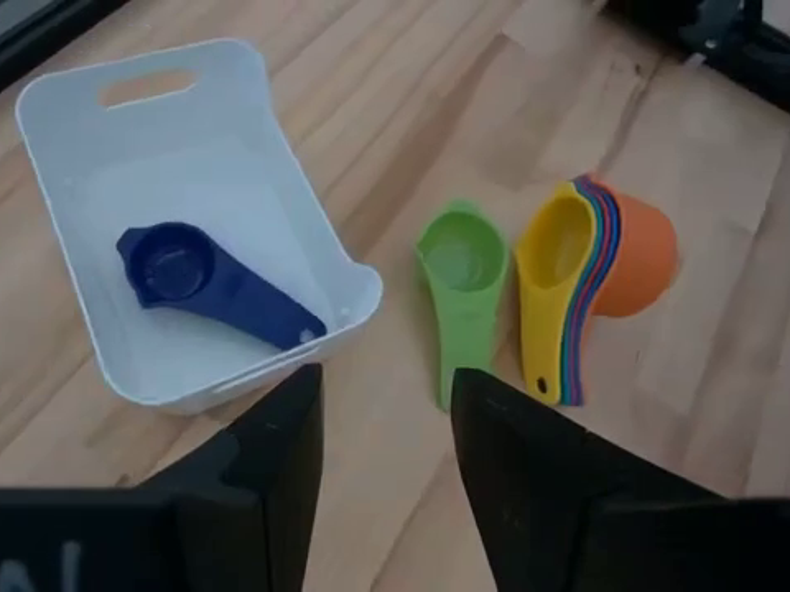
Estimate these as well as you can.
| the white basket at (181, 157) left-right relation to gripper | left |
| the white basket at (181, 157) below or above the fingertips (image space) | above |
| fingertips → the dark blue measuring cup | 232mm |
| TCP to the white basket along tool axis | 280mm |
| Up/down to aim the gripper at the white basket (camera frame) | up |
